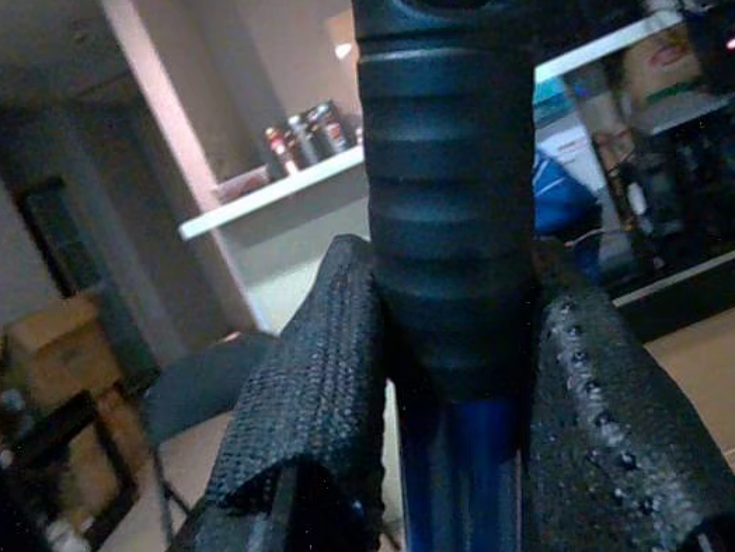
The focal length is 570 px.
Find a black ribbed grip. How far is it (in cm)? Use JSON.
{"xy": [445, 70], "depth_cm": 6.6}
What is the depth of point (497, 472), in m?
0.084
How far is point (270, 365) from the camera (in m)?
0.068
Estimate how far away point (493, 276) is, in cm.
7.2
